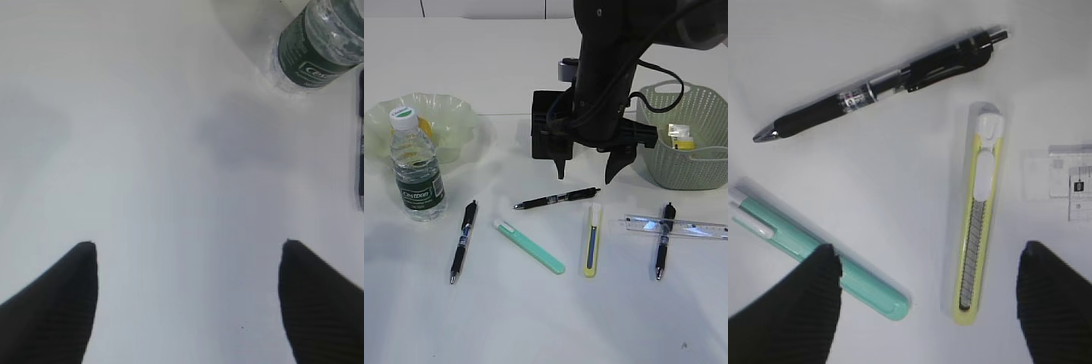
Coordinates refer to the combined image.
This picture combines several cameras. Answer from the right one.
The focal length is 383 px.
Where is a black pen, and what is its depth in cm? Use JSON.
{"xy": [882, 83], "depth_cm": 20.3}
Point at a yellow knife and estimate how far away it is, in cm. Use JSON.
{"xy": [977, 214], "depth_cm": 21.7}
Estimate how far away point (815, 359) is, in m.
0.098
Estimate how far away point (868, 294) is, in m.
0.232
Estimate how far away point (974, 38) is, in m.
0.194
